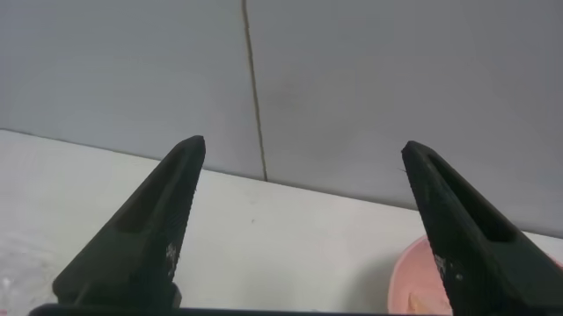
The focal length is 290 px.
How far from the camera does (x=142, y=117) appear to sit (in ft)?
1.143

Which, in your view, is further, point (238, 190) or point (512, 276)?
point (238, 190)

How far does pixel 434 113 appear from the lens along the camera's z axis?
243 mm

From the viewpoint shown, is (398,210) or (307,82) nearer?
(307,82)

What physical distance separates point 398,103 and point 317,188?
0.153 metres

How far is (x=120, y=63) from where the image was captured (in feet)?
0.966

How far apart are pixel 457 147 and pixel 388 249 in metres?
0.123

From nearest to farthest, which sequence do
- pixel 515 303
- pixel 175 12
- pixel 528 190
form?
pixel 515 303 < pixel 175 12 < pixel 528 190

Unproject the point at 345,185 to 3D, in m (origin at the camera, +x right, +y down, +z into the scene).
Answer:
(0.078, 0.029, 0.341)

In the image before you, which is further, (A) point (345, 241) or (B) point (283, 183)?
(B) point (283, 183)

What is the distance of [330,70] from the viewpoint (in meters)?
0.239

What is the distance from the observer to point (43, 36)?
11.62 inches

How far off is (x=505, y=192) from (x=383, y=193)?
0.387 ft

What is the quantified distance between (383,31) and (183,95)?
205 mm

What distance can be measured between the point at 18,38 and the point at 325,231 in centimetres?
39.6

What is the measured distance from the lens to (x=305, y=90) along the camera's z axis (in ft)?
0.852

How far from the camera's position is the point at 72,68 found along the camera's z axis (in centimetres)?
31.8

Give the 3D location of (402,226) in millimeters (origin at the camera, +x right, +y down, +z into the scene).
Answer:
(137, 72, 317)

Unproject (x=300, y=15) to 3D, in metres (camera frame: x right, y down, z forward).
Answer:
(0.016, -0.109, 0.212)

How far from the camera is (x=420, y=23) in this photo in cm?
19.5

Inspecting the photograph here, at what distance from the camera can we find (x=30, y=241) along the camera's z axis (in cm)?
32.3

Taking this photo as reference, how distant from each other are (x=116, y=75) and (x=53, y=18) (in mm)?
71

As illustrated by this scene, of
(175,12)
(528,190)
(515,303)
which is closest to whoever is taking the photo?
(515,303)
